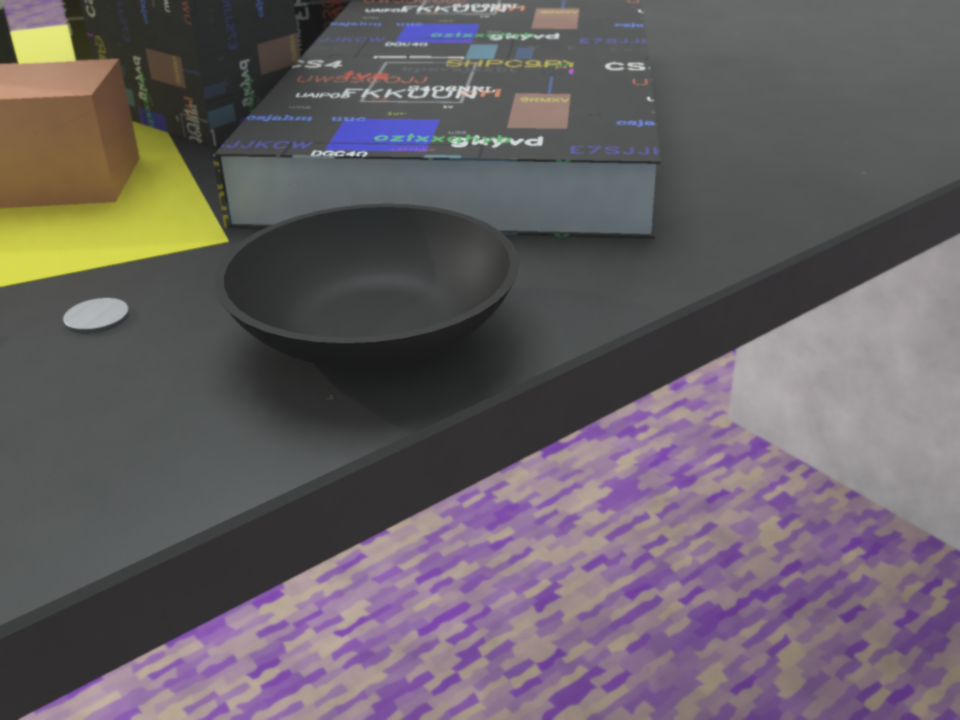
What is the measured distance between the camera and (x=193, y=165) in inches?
18.46

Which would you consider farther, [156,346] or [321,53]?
[321,53]

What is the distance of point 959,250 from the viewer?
1098 millimetres

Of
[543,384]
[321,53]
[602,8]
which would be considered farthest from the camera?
[602,8]

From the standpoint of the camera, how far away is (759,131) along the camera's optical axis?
49.0 cm

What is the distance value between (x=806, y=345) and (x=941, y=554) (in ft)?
0.981

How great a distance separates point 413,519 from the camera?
1.305m

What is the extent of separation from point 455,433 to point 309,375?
0.171 ft

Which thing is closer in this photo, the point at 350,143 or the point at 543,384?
the point at 543,384

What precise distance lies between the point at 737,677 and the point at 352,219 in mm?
874

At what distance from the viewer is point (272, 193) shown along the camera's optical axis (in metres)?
0.402

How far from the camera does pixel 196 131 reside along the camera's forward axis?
488 mm

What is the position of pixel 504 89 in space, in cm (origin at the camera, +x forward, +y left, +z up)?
(45.3, -1.1, 12.0)

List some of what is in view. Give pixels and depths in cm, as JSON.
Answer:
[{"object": "book", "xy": [459, 119], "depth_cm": 42.0}, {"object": "bowl", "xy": [367, 283], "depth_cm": 35.7}]

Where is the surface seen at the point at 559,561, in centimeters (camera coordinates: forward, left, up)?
(123.4, -9.6, -24.4)

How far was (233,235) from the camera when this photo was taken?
0.404 metres

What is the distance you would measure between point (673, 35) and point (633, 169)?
0.297 meters

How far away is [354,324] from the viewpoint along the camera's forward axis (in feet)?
1.095
